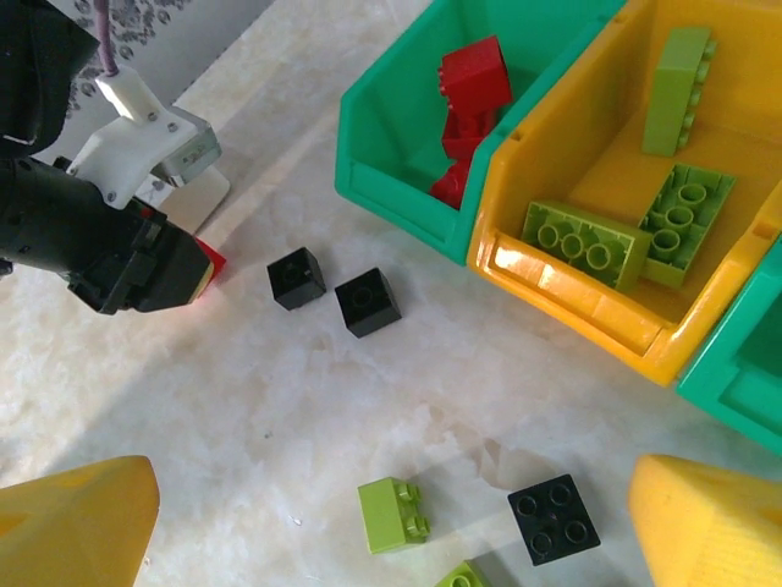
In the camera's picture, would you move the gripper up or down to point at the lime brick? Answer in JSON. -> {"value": "down"}
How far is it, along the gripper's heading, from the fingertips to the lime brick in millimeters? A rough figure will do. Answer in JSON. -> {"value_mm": 94}
